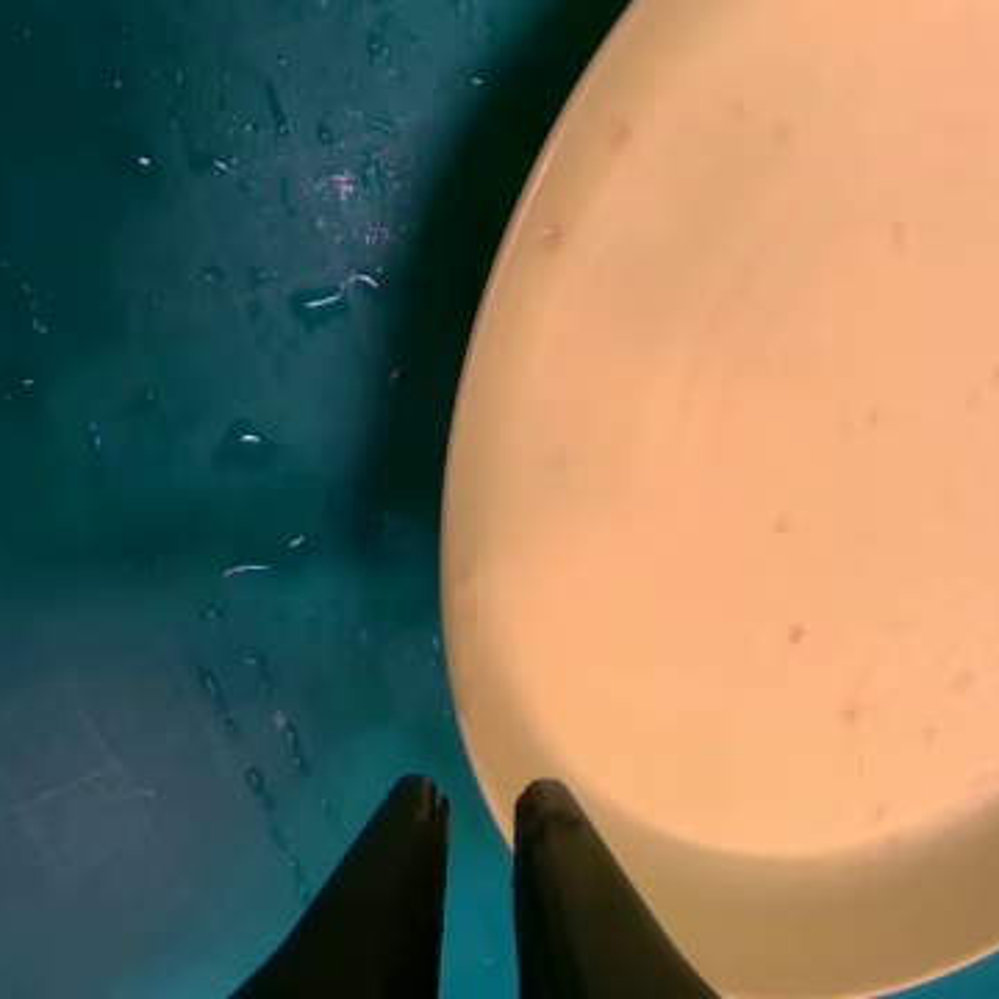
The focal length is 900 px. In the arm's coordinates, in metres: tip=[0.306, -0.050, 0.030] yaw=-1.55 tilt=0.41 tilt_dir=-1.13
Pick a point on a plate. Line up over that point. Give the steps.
Plate: at (906, 467)
Going straight down, the gripper lands at: (380, 668)
Error right in the image: about 0.086 m
Error up in the image: about 0.024 m
Image right, in the arm's axes = (cos(yaw), sin(yaw)) = (cos(-1.55), sin(-1.55)) = (0.021, -1.000)
Image up, in the arm's axes = (-sin(yaw), cos(yaw)) = (1.000, 0.021)
Move = error right * image right + error up * image up = 0.086 * (0.021, -1.000) + 0.024 * (1.000, 0.021) = (0.026, -0.085) m
New position = tip + move = (0.306, -0.050) + (0.026, -0.085) = (0.332, -0.135) m
Length of the move = sqrt(0.026^2 + (-0.085)^2) = 0.089 m
Already lined up (within 0.02 m)? 0.089 >= 0.02, so no
